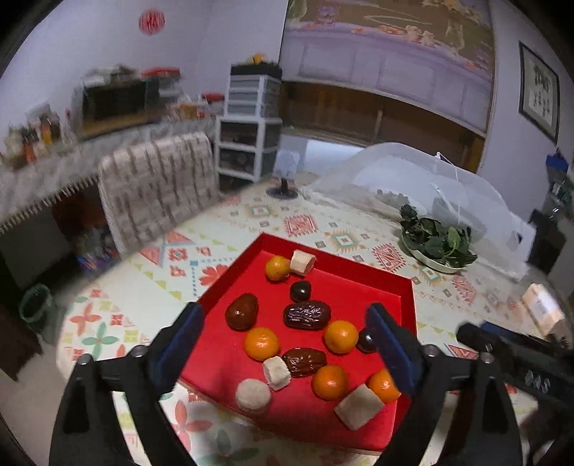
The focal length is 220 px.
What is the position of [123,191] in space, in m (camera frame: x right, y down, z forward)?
(-0.389, -0.123, 0.416)

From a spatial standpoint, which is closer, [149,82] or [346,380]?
[346,380]

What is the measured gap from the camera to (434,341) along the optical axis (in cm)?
22.7

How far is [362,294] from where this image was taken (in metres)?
0.29

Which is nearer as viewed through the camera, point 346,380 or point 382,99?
point 346,380

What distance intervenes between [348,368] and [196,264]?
24.3 cm

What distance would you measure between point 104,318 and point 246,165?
1.44 metres

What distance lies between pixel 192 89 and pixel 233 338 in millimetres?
2038

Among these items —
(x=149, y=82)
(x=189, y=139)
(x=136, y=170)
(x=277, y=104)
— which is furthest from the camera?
(x=277, y=104)

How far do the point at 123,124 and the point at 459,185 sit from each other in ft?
4.82

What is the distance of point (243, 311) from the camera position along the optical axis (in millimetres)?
212

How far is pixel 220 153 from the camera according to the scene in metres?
1.51

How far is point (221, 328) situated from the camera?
0.720 ft

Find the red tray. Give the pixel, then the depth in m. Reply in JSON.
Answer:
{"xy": [366, 276], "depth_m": 0.298}

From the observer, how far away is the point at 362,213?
0.53m

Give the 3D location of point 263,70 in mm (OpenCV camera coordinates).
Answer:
(-143, -1131, 1115)

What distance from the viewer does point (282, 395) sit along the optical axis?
0.17 m

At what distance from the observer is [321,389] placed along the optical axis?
0.16 meters

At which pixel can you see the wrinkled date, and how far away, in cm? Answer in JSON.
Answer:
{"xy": [307, 315], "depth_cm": 22.3}
